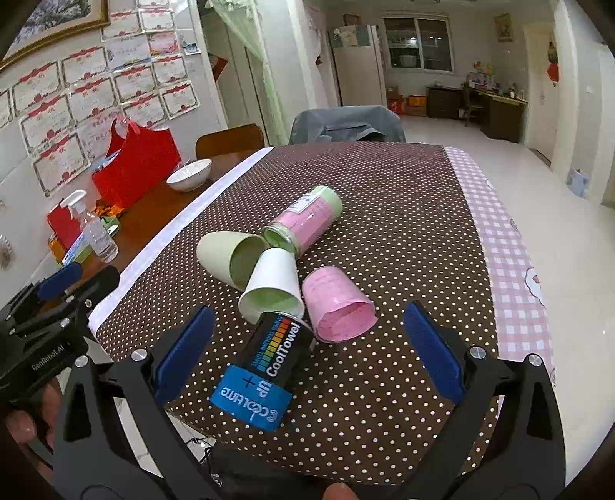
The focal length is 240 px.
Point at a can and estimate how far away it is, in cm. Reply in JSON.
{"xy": [253, 391], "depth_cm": 15.7}
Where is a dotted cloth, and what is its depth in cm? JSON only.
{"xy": [366, 414], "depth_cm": 17.3}
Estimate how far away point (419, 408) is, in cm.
16.3
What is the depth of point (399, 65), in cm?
347.3
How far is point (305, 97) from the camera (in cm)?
206.4
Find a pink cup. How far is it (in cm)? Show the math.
Location: (327, 295)
Edge pixels: (308, 312), (363, 293)
Span in pixels = sqrt((363 - 308)**2 + (312 - 293)**2) = 58 px
Real span ~ 5.8 cm
Distance = focal length * real span / span in pixels = 240 * 5.8 / 58 = 24.0 cm
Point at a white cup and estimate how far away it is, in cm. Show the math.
Location: (272, 289)
Edge pixels: (246, 288), (298, 281)
Span in pixels = sqrt((298 - 246)**2 + (288 - 281)**2) = 52 px
Real span ~ 5.7 cm
Distance = focal length * real span / span in pixels = 240 * 5.7 / 52 = 26.3 cm
